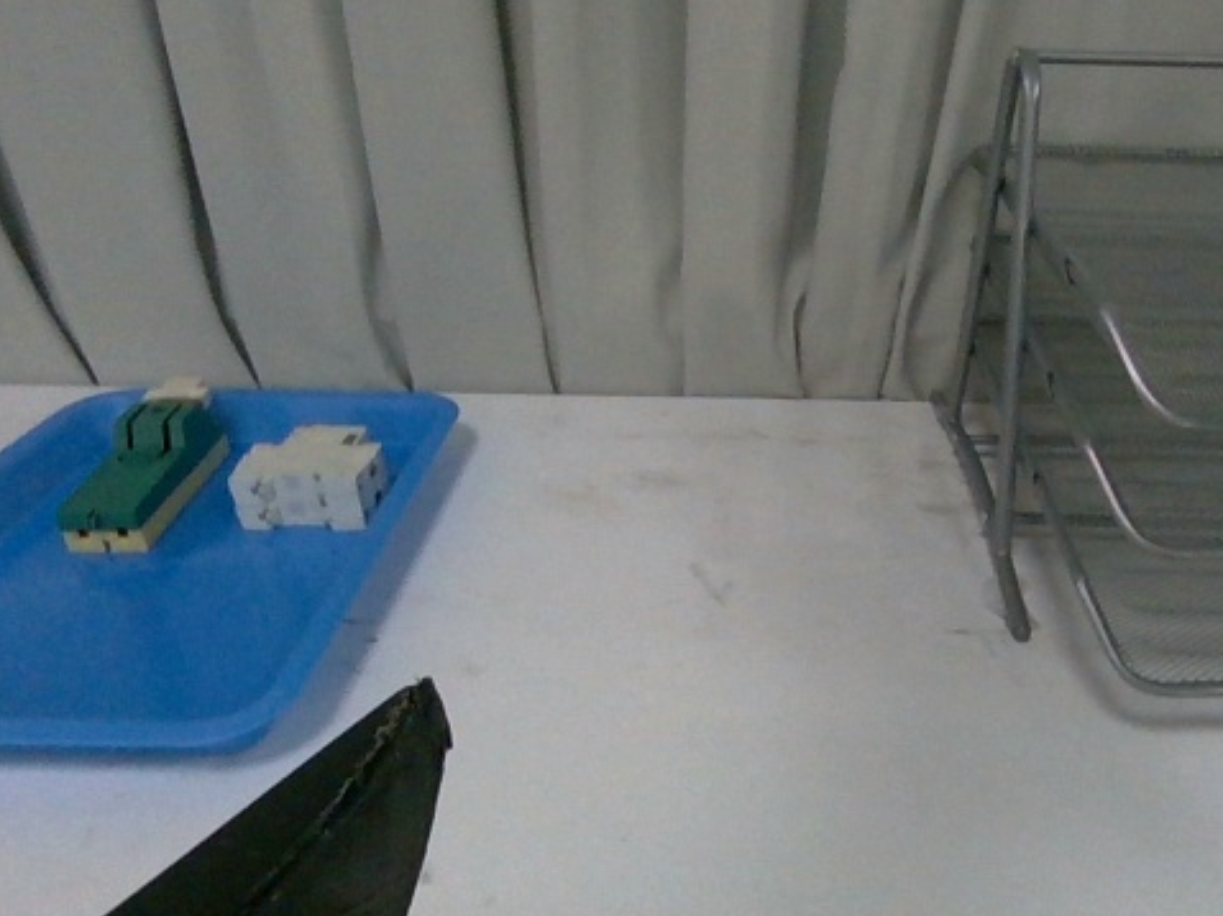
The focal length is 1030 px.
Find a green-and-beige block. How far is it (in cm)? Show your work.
Pixel: (142, 469)
Endpoints: (83, 554), (205, 396)
Apparent span = √((205 − 83)² + (554 − 396)²) = 200 px
True span ≈ 12.3 cm
Distance = focal length × true span / apparent span = 1030 × 12.3 / 200 = 63.3 cm
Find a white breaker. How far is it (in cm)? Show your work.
Pixel: (308, 479)
Endpoints: (231, 478), (387, 478)
Apparent span = 387 − 231 = 156 px
True span ≈ 8.5 cm
Distance = focal length × true span / apparent span = 1030 × 8.5 / 156 = 56.1 cm
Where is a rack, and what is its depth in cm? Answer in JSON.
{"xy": [1022, 362], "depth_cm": 53.1}
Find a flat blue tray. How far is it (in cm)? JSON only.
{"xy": [167, 620], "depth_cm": 52.3}
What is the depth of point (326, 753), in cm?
8.6
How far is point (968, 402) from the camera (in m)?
0.747
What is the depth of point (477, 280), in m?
0.692
